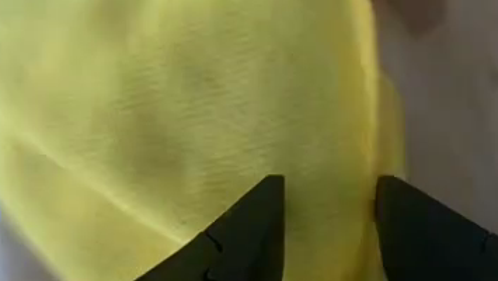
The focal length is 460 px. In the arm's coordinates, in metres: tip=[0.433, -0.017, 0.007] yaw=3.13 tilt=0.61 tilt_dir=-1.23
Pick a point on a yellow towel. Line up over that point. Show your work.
Yellow towel: pixel (117, 10)
Going straight down, the gripper lands at: (340, 199)
Gap right in the image ≈ -0.067 m
Gap up in the image ≈ 0.057 m
Image right, in the arm's axes = (cos(yaw), sin(yaw)) = (cos(3.13), sin(3.13)) = (-1.000, 0.012)
Image up, in the arm's axes = (-sin(yaw), cos(yaw)) = (-0.012, -1.000)
Move = gap right × image right + gap up × image up = -0.067 × (-1.000, 0.012) + 0.057 × (-0.012, -1.000) = (0.066, -0.058) m
Goal = tip + move = (0.433, -0.017) + (0.066, -0.058) = (0.499, -0.075) m
Length of the move = √(0.066² + (-0.058)²) = 0.088 m
Lined up to begin with (within 0.02 m)? 0.088 ≥ 0.02, so no
